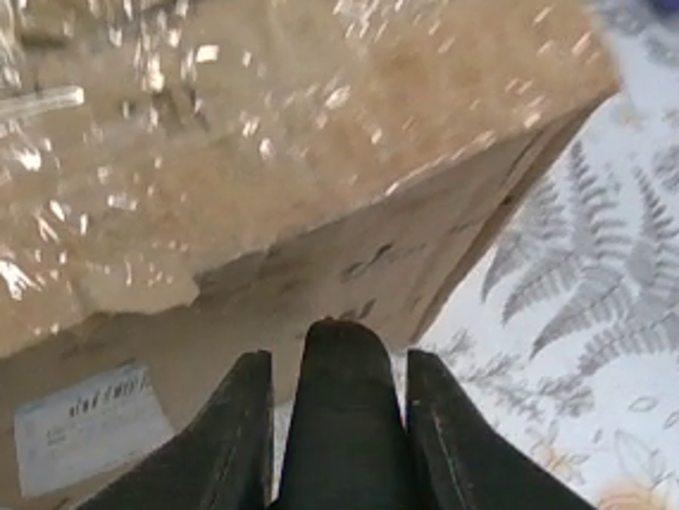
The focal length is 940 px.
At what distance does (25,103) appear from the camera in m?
0.159

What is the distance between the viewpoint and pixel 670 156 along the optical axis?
420 mm

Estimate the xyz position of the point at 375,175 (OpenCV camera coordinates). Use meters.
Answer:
(0.006, -0.014, 0.162)

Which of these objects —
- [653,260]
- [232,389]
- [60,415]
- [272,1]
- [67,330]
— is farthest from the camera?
[653,260]

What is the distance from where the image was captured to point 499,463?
0.098 m

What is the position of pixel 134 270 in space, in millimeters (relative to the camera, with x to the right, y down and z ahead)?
(-33, 2, 152)

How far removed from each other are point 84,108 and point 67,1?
2.1cm

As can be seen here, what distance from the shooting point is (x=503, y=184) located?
0.202m

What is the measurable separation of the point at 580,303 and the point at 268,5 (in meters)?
0.261

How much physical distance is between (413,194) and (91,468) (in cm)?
16.2

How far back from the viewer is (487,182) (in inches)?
7.57

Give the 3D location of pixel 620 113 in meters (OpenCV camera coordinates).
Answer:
(0.128, -0.065, 0.424)

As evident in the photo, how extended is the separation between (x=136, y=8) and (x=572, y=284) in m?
0.272

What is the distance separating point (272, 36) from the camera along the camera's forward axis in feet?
0.550

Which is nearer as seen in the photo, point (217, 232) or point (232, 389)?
point (232, 389)

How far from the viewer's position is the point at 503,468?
9.7 centimetres

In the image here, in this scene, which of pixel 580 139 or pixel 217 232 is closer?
pixel 217 232

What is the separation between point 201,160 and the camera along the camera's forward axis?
159 mm

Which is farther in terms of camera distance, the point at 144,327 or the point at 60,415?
the point at 60,415

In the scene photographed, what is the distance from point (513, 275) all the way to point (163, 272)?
26.3cm

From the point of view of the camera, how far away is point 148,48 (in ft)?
0.539

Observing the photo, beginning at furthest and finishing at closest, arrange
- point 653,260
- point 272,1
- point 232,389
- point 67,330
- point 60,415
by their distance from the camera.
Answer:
1. point 653,260
2. point 60,415
3. point 272,1
4. point 67,330
5. point 232,389
